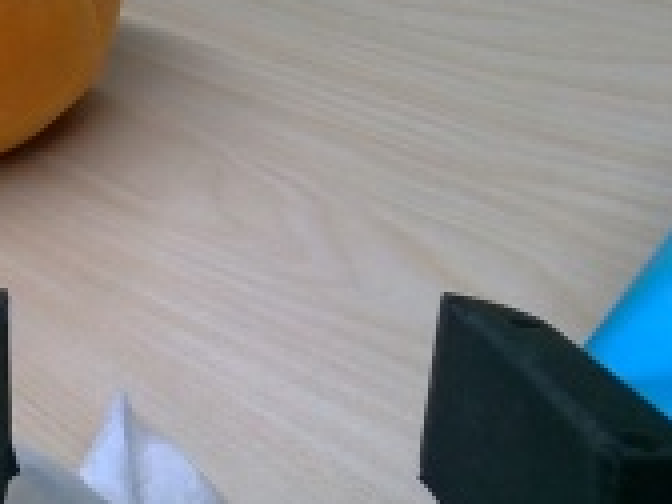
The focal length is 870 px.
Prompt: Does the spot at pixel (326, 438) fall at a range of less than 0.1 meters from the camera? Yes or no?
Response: no

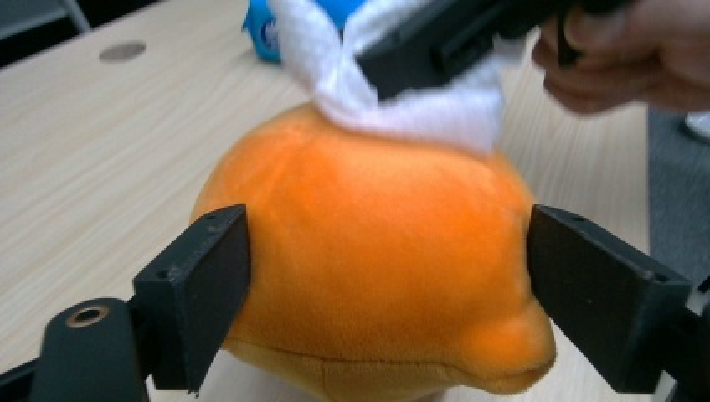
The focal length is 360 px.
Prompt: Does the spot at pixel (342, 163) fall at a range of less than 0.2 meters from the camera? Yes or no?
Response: yes

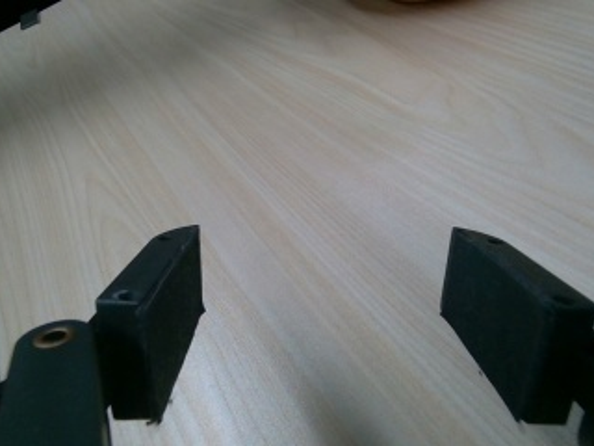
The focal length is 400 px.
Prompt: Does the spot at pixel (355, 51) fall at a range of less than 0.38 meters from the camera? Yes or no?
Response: yes

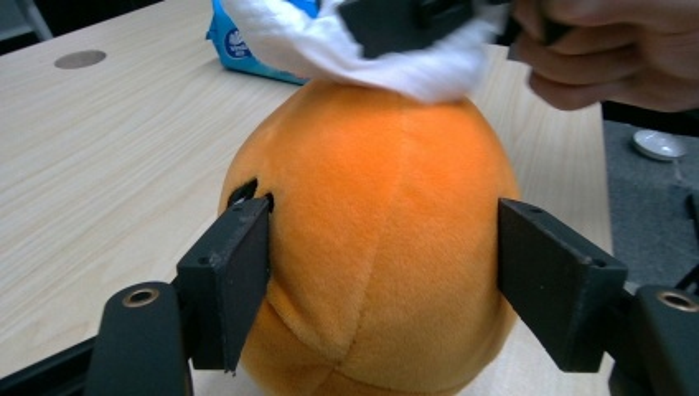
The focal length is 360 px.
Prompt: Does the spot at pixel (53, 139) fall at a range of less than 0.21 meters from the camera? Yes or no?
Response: no

